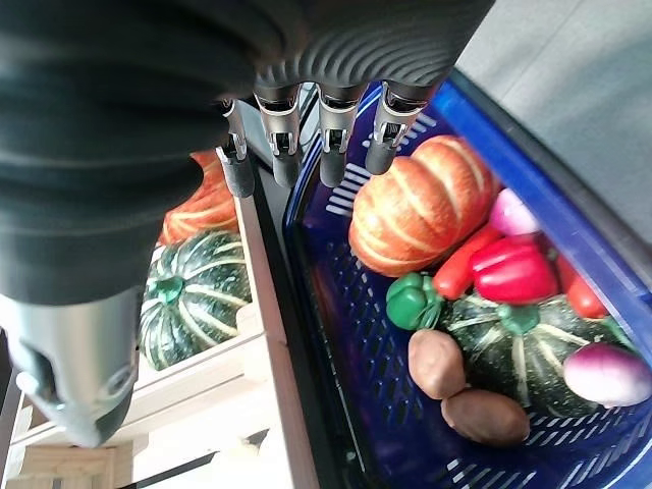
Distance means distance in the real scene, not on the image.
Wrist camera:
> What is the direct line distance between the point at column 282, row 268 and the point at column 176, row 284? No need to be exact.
Around 148 mm.
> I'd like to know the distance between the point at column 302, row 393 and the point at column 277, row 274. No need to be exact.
Around 157 mm.
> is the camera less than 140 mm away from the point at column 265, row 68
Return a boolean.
True
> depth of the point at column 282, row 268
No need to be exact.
Around 451 mm.
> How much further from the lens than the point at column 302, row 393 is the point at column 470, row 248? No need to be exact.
Around 65 mm.
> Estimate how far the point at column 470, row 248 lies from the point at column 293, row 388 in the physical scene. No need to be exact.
Around 277 mm.
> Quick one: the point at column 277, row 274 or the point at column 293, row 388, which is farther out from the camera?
The point at column 277, row 274.
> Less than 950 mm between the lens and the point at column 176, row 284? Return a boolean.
True
